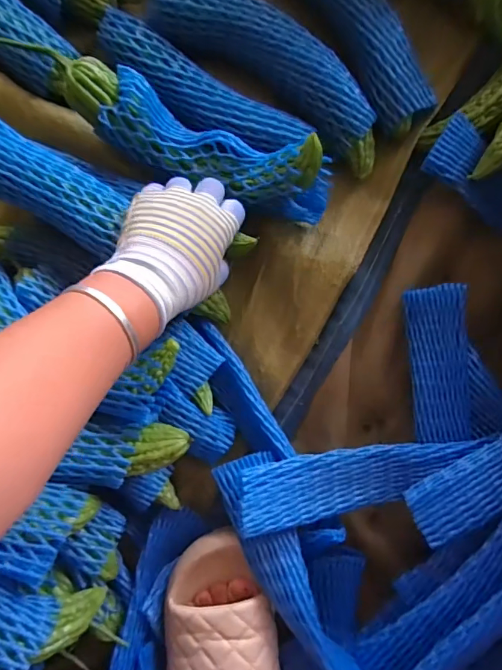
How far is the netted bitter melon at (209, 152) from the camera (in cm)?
40.2
